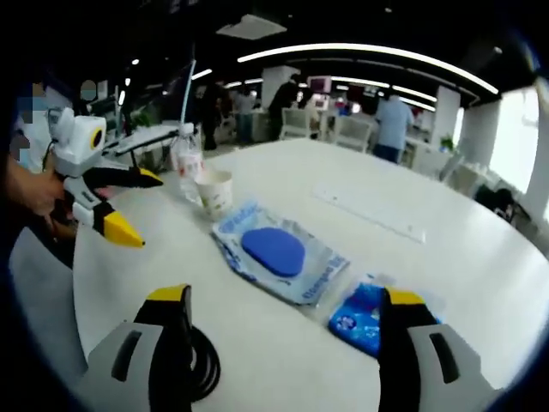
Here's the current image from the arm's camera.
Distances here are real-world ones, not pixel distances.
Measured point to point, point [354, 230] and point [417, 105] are 5.92 meters apart.
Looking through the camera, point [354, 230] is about 0.33 meters away.
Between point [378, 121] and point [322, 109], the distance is 1.36 meters.
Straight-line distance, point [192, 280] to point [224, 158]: 0.54 meters.
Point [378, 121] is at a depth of 2.05 meters.
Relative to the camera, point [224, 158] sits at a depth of 0.66 meters.
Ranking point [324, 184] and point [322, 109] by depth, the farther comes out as point [322, 109].
